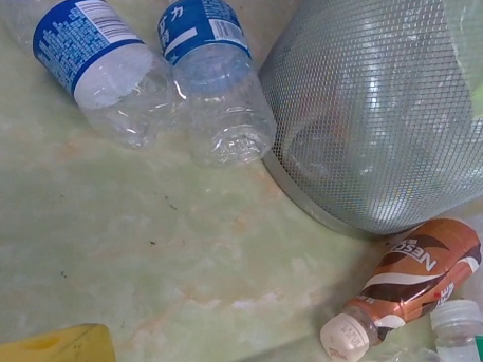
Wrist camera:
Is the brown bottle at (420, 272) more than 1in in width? yep
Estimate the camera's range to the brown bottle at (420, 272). The brown bottle at (420, 272) sits about 312mm away.
